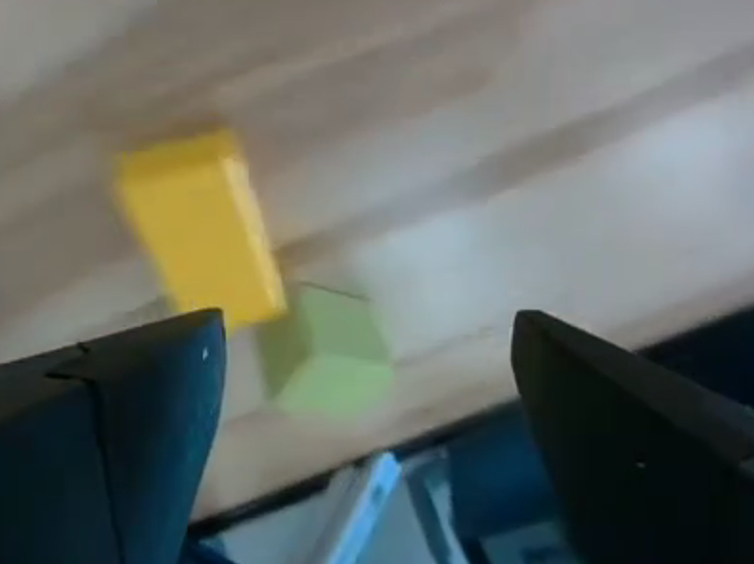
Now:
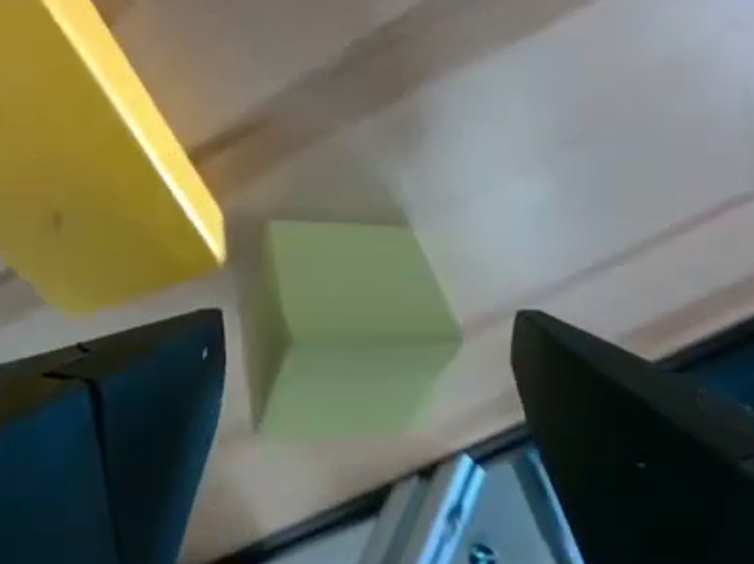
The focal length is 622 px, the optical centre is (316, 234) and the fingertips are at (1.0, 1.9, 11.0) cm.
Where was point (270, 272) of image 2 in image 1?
[301, 314]
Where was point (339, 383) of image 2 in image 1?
[336, 384]
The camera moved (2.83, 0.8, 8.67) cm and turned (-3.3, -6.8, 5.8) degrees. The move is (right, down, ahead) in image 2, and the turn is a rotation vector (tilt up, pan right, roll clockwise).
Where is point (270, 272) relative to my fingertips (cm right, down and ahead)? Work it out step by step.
In image 1: (301, 314)
Lens distortion: small
Without the rotation = (301, 314) rotated by (3.3, 6.8, -5.8) degrees = (381, 275)
Parallax in x = 381 - 270 = 111 px
Pixels from centre = 381 - 316 = 65 px
Depth = (focal length · move right - pixels from centre · move ahead) / parallax = (622 · 2.83 - 65 · 8.67) / 111 = (1760.26 - 563.55) / 111 = 1196.71 / 111 = 10.8 cm
Right of the camera = (x - centre x) · depth / focal length = (270 - 316) · 10.8 / 622 = -0.8 cm
Down from the camera = (y - centre y) · depth / focal length = (272 - 234) · 10.8 / 622 = 0.7 cm
From the fingertips = (right, down, depth) - fingertips = (-0.8, 0.7, 10.8) - (1.0, 1.9, 11.0) = (-1.8, -1.2, -0.2) cm
Would the fingertips close on that exact spot? maybe
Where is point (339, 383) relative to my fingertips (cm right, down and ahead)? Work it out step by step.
In image 1: (336, 384)
Lens distortion: small
Without the rotation = (336, 384) rotated by (3.3, 6.8, -5.8) degrees = (423, 342)
Parallax in x = 423 - 339 = 84 px
Pixels from centre = 423 - 316 = 107 px
Depth = (focal length · move right - pixels from centre · move ahead) / parallax = (622 · 2.83 - 107 · 8.67) / 84 = (1760.26 - 927.69) / 84 = 832.57 / 84 = 9.9 cm
Right of the camera = (x - centre x) · depth / focal length = (339 - 316) · 9.9 / 622 = 0.4 cm
Down from the camera = (y - centre y) · depth / focal length = (383 - 234) · 9.9 / 622 = 2.4 cm
From the fingertips = (right, down, depth) - fingertips = (0.4, 2.4, 9.9) - (1.0, 1.9, 11.0) = (-0.6, 0.5, -1.1) cm
Would the fingertips close on that exact spot? yes
